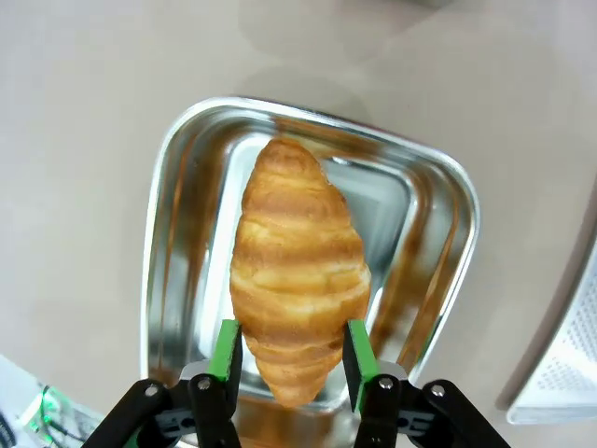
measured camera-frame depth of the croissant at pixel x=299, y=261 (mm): 129
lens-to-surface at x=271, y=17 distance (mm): 148
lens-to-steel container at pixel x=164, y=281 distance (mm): 151
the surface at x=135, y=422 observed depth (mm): 75
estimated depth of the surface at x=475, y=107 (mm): 153
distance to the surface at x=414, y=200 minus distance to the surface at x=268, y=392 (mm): -42
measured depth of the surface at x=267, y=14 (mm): 147
